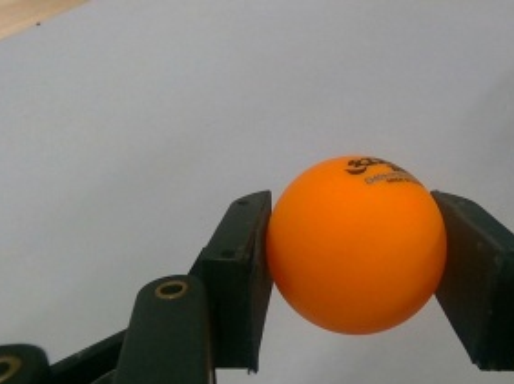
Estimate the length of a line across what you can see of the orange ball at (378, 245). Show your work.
Physical size ≈ 4.1 cm
Edge pixels: (267, 245), (445, 245)
Size in the image = 445 - 267 = 178 px
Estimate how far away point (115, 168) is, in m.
0.238
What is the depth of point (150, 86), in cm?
27.6
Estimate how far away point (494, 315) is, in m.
0.076
